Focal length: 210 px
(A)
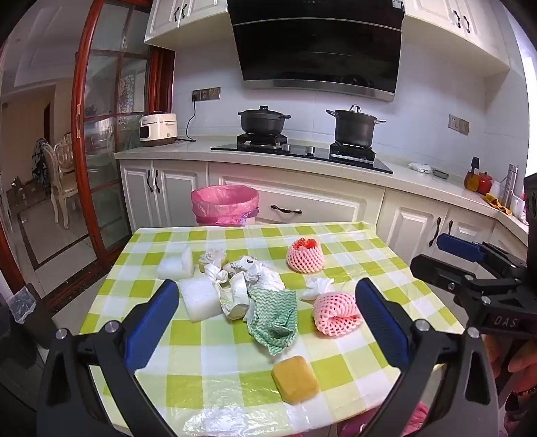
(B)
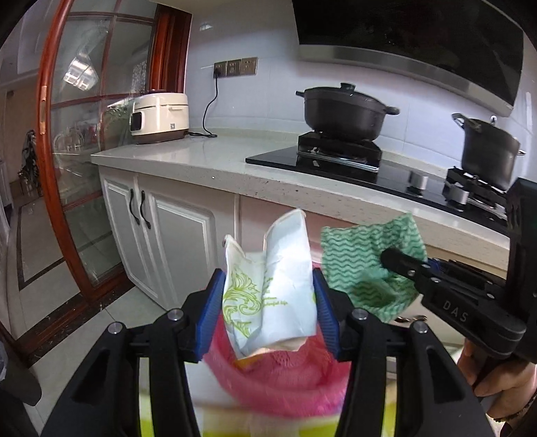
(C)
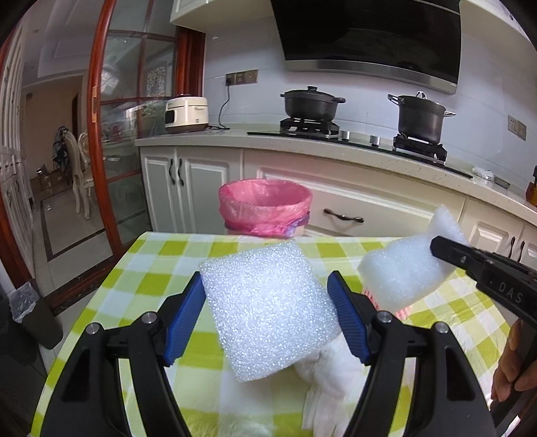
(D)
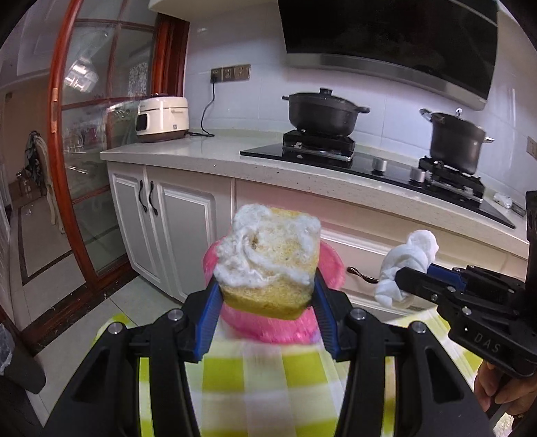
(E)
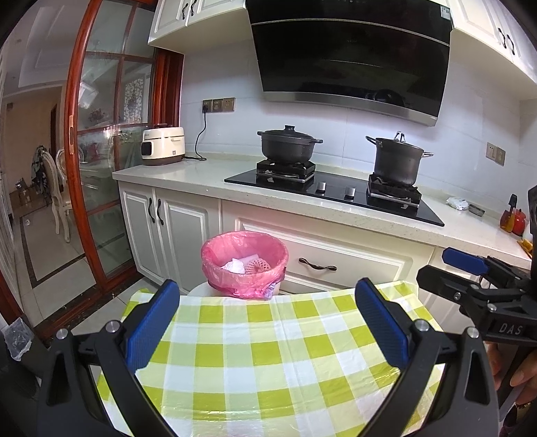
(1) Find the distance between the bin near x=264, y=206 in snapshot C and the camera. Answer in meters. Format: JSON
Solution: {"estimate_m": 0.459}
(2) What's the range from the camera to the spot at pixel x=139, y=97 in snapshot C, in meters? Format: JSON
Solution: {"estimate_m": 1.054}
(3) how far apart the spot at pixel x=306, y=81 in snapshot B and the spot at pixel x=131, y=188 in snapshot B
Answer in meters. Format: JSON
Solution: {"estimate_m": 0.786}
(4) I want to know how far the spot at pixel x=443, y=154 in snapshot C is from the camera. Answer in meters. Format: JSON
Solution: {"estimate_m": 0.538}
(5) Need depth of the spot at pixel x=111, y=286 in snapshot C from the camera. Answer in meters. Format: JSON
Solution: {"estimate_m": 0.296}
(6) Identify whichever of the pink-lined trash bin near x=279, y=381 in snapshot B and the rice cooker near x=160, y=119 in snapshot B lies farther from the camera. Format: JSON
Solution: {"estimate": "rice cooker"}
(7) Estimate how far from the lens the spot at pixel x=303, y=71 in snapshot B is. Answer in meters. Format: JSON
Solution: {"estimate_m": 0.738}
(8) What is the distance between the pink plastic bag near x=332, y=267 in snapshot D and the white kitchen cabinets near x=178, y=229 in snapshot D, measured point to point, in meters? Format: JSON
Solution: {"estimate_m": 0.535}
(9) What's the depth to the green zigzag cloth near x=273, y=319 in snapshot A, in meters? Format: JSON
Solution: {"estimate_m": 0.325}
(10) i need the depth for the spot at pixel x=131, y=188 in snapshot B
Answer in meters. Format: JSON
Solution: {"estimate_m": 0.579}
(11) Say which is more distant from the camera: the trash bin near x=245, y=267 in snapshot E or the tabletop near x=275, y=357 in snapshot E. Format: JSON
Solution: {"estimate": "trash bin"}
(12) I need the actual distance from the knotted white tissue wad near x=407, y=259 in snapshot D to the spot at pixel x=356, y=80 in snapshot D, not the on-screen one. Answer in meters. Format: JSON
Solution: {"estimate_m": 0.921}
